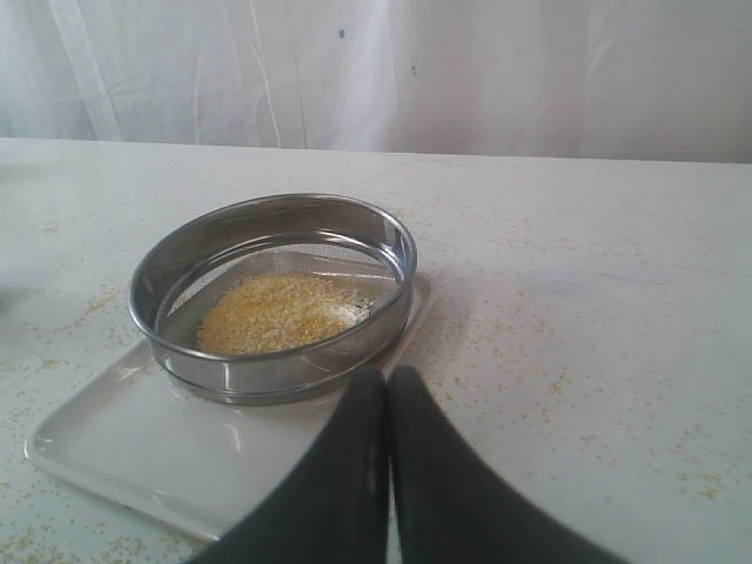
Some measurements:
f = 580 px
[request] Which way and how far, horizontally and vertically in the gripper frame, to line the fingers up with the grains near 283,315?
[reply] 6.6cm left, 11.9cm down
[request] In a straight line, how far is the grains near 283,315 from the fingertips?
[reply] roughly 32.3cm
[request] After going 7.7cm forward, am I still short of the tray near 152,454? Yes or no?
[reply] yes
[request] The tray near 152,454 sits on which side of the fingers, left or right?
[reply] left
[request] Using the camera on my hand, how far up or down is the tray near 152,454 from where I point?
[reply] 15.7cm down
